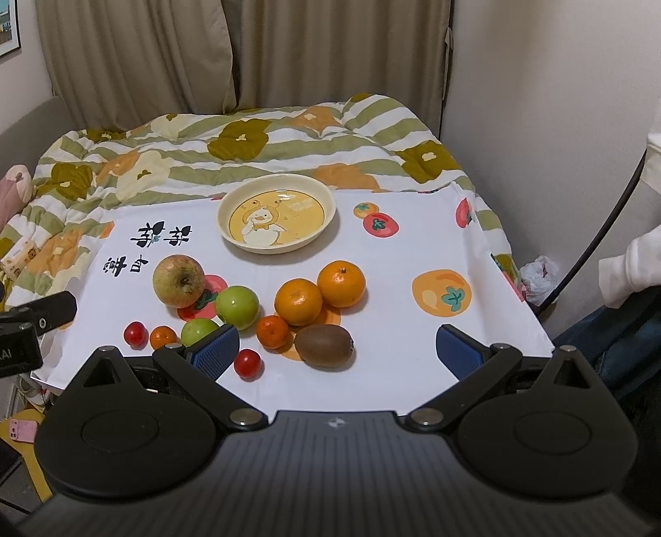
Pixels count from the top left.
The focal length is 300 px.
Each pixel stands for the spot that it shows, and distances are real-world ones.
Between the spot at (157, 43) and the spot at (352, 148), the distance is 1.121 metres.
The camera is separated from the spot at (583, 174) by 0.595 metres.
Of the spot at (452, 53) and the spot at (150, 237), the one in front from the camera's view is the spot at (150, 237).
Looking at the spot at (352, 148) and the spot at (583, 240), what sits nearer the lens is the spot at (583, 240).
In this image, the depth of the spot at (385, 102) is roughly 1.153 metres.
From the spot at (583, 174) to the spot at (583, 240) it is 0.178 metres.
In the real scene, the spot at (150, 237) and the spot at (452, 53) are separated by 1.473 metres, point to point.
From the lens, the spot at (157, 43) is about 1.029 metres away.
